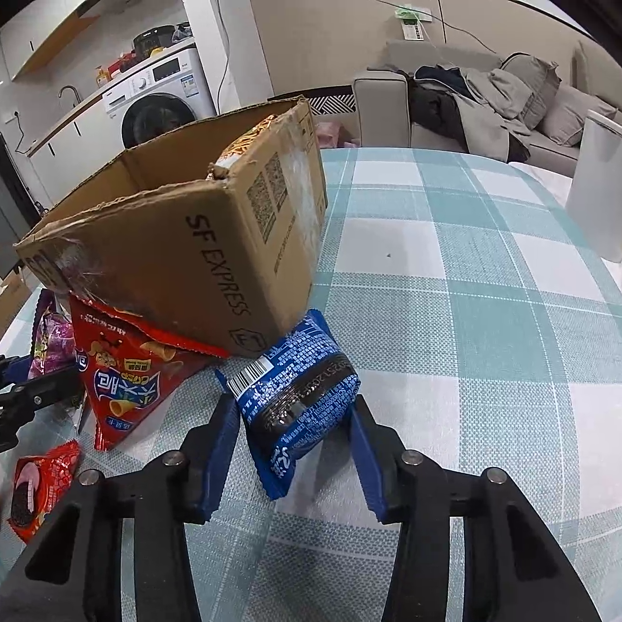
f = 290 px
1. Would you mind estimating how wide the blue cookie pack near (294, 394) is?
[a] 2.2 inches
[b] 1.4 inches
[a] 2.2 inches
2. What distance separates the cardboard box near (215, 260) from the camera?
[a] 2.5 inches
[b] 1.4 inches
[c] 7.9 inches
[d] 4.4 inches
[d] 4.4 inches
3. Of the two, the red snack pack near (132, 363) and the blue cookie pack near (294, 394), which is closest to the camera?
[a] the blue cookie pack
[b] the red snack pack
[a] the blue cookie pack
